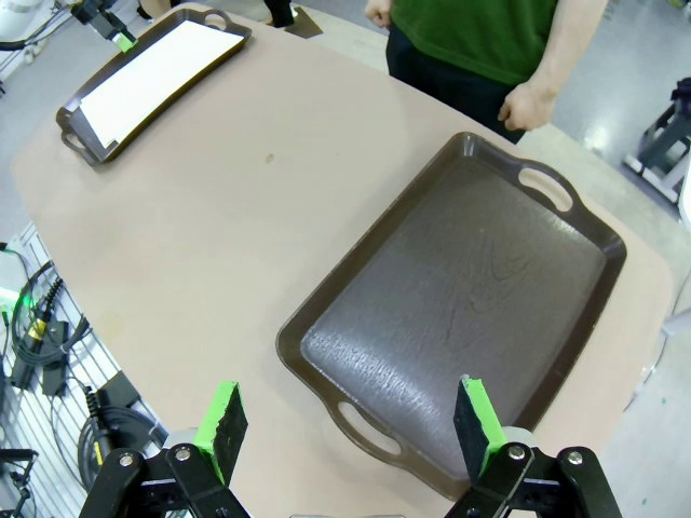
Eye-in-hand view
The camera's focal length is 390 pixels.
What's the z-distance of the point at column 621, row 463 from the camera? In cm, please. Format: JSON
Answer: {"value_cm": 104.5}
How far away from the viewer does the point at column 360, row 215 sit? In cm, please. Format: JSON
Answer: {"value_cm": 50.0}
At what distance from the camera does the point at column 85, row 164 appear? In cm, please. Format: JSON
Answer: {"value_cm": 64.6}
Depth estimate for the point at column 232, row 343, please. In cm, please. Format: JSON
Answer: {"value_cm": 48.2}
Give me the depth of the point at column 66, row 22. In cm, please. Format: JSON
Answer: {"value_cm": 258.4}
